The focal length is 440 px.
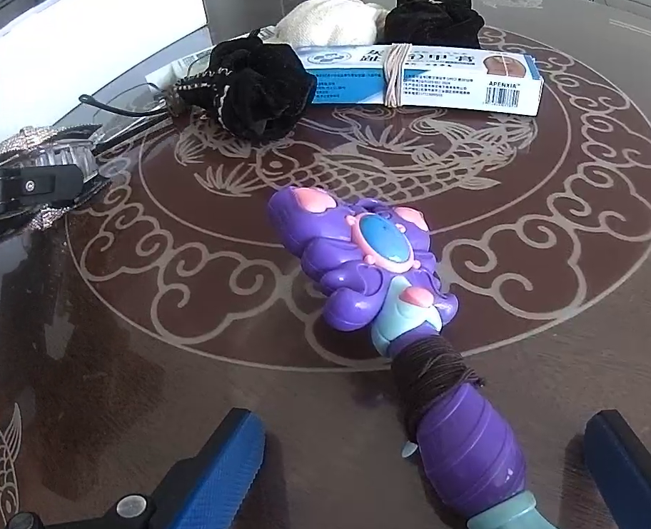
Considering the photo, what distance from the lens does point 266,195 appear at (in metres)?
0.20

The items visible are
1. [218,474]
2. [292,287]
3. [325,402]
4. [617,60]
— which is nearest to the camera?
[218,474]

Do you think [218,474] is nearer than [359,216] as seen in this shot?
Yes

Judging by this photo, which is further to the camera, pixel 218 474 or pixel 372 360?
pixel 372 360

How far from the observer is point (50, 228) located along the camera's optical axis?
0.22 meters

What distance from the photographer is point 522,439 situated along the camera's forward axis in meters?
0.11

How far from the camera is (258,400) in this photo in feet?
0.43

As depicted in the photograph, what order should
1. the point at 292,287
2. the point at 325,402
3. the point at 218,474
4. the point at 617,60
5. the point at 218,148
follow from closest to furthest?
1. the point at 218,474
2. the point at 325,402
3. the point at 292,287
4. the point at 218,148
5. the point at 617,60

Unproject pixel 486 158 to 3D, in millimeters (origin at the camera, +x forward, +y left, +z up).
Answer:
(189, -72, 50)

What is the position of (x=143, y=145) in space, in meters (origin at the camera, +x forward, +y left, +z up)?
(0.253, 0.116, 0.074)

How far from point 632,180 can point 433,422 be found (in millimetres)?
159

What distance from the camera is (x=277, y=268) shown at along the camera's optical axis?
16.5 centimetres

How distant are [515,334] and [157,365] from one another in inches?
4.82

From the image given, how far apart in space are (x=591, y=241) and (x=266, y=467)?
14.2cm

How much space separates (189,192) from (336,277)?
122mm

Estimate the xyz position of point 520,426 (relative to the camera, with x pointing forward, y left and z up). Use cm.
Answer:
(10.9, -5.4, -4.6)

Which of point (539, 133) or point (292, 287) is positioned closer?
point (292, 287)

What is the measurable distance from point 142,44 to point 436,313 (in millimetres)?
408

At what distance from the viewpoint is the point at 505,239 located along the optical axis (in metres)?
0.15

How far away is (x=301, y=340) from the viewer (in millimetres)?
142

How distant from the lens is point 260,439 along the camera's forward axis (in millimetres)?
115

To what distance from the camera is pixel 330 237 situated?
0.401 ft

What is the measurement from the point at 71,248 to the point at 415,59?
8.01 inches
